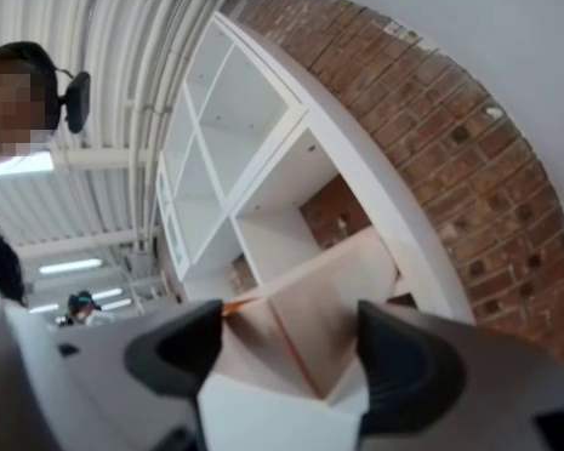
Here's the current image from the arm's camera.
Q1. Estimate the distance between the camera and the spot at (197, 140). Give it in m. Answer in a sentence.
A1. The spot at (197, 140) is at a depth of 0.512 metres.

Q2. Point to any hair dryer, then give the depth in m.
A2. The camera can't see the hair dryer from here.

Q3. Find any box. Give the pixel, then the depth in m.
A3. (313, 314), 0.082 metres

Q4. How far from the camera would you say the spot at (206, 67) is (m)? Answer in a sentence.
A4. From the lens, the spot at (206, 67) is about 0.524 metres away.

